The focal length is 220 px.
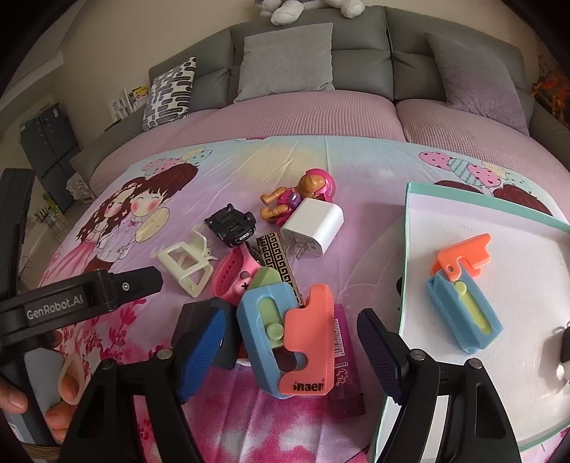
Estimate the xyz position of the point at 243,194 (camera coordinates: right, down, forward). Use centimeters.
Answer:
(-5.7, -7.3, 26.8)

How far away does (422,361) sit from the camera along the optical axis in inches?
2.44

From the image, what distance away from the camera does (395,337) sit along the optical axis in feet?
0.255

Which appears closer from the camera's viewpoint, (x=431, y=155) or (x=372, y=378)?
(x=372, y=378)

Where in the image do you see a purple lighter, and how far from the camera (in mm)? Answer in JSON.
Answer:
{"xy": [343, 359], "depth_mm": 123}

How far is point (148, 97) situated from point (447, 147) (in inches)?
56.81

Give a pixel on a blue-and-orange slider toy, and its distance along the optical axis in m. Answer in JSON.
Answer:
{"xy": [285, 338], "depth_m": 0.119}

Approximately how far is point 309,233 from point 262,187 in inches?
4.92

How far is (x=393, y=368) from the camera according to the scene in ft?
0.209

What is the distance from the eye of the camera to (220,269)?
18.8cm

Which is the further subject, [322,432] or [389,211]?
[389,211]

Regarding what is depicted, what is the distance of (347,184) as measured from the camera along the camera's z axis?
0.244 metres

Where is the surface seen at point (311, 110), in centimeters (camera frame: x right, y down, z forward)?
(5.9, -36.7, 48.1)

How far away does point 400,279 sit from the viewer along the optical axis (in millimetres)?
159

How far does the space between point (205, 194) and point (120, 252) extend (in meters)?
0.154

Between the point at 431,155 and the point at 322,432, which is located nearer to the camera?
the point at 322,432

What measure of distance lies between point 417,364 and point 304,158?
0.298m

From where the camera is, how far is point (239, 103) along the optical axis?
0.709m

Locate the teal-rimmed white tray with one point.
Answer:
(516, 363)

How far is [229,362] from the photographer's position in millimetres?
123
